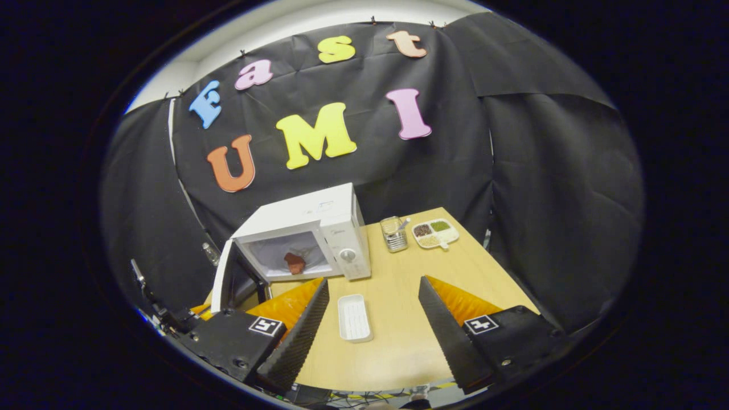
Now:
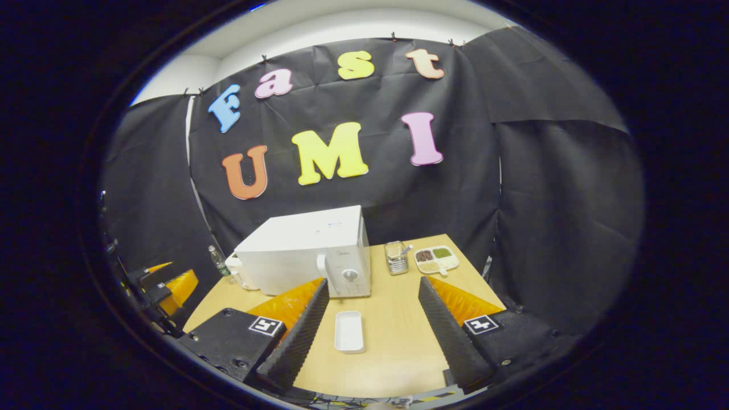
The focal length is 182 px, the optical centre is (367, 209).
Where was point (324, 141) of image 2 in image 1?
[309, 123]
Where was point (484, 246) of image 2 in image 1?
[482, 217]
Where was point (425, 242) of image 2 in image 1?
[421, 216]
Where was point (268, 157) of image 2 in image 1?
[253, 146]
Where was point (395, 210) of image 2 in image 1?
[388, 187]
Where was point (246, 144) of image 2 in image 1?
[230, 136]
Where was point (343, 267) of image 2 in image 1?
[340, 247]
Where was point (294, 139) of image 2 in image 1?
[278, 124]
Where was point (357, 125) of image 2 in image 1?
[342, 105]
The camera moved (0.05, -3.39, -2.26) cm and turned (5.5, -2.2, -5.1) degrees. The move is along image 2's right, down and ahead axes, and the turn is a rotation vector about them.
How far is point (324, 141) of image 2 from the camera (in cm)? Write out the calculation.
Match in image 1: (309, 123)
Lens distortion: too large to triangulate
Estimated depth ≈ 84.8 cm
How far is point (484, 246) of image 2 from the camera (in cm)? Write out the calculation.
Match in image 1: (482, 217)
Lens distortion: too large to triangulate
Estimated depth ≈ 100.3 cm
